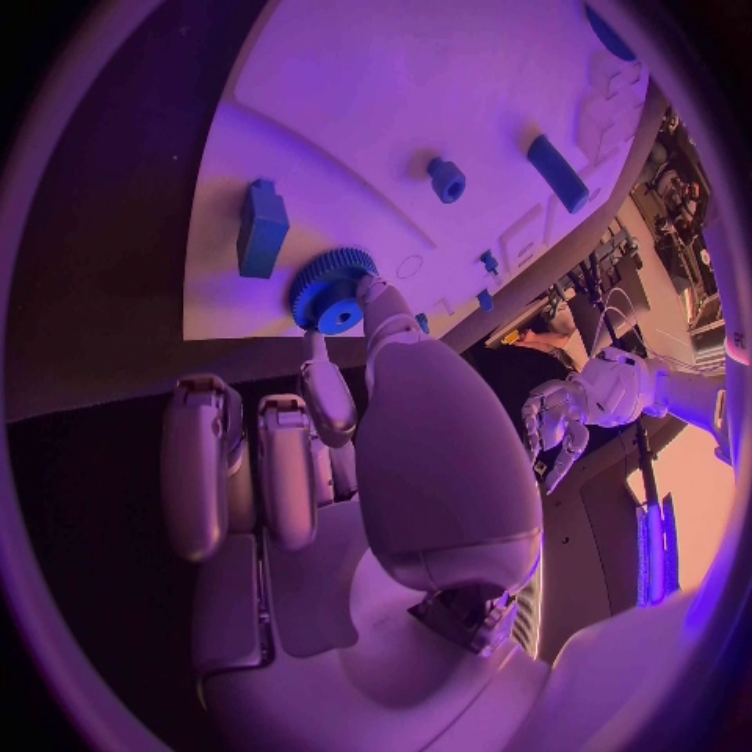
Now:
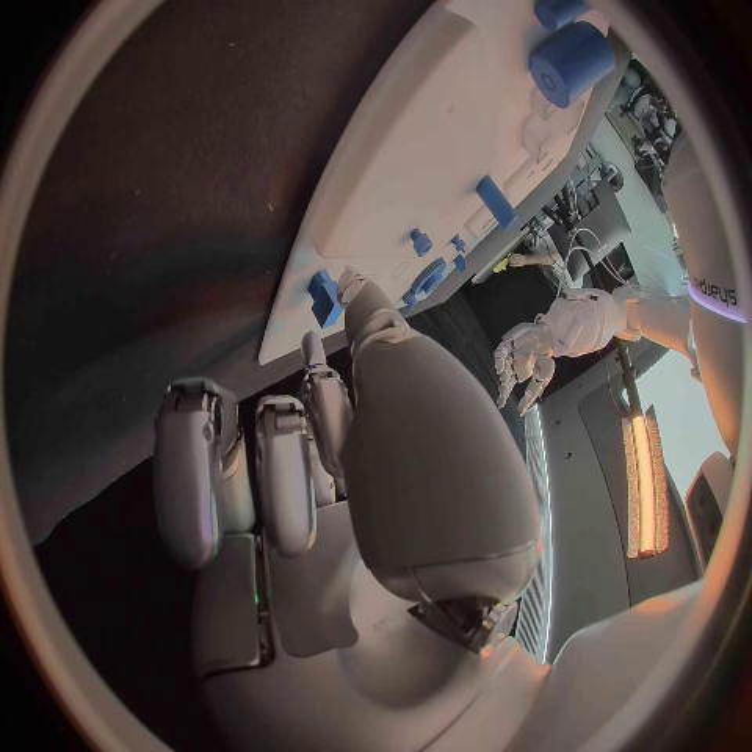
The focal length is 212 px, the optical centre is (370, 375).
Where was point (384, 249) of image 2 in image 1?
[381, 172]
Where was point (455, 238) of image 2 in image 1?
[485, 255]
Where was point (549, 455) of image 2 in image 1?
[544, 537]
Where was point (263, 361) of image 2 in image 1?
[194, 336]
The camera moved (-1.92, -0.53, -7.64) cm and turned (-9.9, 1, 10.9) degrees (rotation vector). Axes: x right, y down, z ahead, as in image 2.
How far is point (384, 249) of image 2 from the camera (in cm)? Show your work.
Match in image 1: (381, 172)
Lens distortion: too large to triangulate
Depth by eye: about 13.2 cm
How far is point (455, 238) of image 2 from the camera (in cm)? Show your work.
Match in image 1: (485, 255)
Lens distortion: too large to triangulate
Depth by eye: about 23.9 cm
